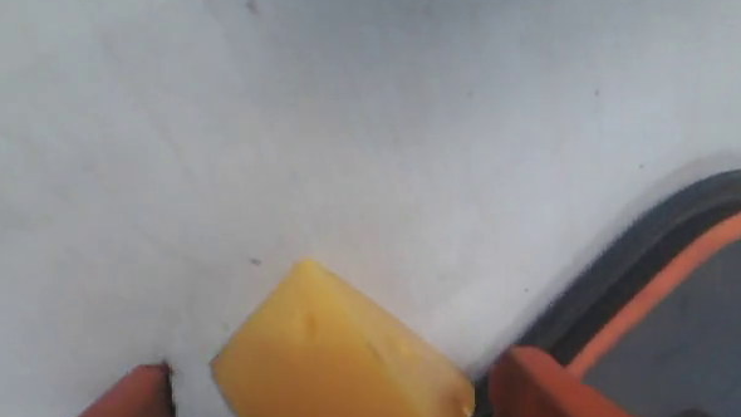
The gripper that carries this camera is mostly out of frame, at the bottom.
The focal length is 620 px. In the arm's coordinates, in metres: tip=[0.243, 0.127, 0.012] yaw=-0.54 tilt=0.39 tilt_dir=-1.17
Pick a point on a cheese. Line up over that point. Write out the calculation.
Cheese: at (352, 408)
Where the gripper would land: (345, 410)
Error right in the picture ~ -0.001 m
Error up in the picture ~ 0.010 m
Picture right, in the arm's axes = (cos(yaw), sin(yaw)) = (cos(-0.54), sin(-0.54)) = (0.858, -0.514)
Picture up, in the arm's axes = (-sin(yaw), cos(yaw)) = (0.514, 0.858)
Move = error right * picture right + error up * picture up = -0.001 * (0.858, -0.514) + 0.010 * (0.514, 0.858) = (0.004, 0.009) m
New position = tip + move = (0.243, 0.127) + (0.004, 0.009) = (0.247, 0.136) m
Length of the move = sqrt(0.004**2 + 0.009**2) = 0.010 m
Lined up before moving (within 0.02 m)? 0.010 < 0.02, so yes
